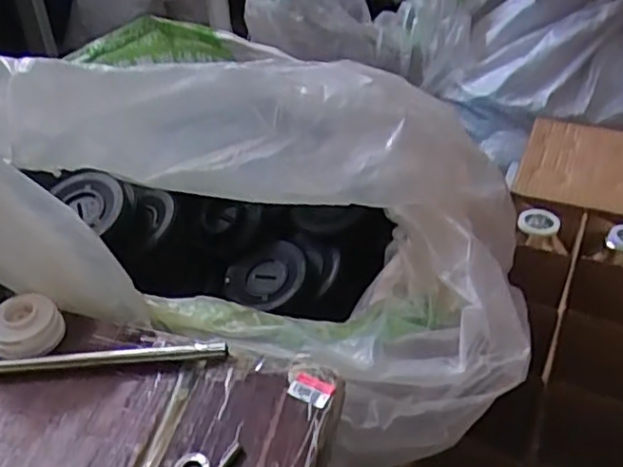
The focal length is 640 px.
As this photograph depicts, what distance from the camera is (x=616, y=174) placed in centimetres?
120.0

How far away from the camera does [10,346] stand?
56.0 centimetres

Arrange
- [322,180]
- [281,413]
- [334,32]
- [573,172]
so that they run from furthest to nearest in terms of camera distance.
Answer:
1. [334,32]
2. [573,172]
3. [322,180]
4. [281,413]

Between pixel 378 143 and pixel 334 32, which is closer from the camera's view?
pixel 378 143

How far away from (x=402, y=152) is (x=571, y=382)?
0.35 meters

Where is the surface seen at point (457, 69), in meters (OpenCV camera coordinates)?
(0.400, -0.455, 1.850)

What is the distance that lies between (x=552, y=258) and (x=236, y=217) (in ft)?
1.57

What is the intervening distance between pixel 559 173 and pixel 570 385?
1.741 feet

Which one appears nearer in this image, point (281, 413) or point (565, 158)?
point (281, 413)

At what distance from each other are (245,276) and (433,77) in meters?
1.18

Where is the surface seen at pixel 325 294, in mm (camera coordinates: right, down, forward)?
(18, 84, 891)

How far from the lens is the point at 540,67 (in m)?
1.69

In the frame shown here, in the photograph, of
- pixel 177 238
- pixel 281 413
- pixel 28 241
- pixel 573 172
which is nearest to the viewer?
pixel 281 413

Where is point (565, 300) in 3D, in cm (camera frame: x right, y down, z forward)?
(34.2, 9.1, 91.4)

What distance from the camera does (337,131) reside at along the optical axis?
69.0cm

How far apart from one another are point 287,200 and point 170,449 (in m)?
0.27

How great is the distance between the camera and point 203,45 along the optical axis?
0.93 m

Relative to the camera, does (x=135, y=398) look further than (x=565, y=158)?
No

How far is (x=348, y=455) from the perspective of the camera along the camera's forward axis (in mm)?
600

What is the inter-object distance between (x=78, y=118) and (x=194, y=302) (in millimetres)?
253

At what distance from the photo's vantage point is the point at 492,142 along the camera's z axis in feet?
4.90

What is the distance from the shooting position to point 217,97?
26.62 inches

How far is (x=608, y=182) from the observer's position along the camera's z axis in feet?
3.87
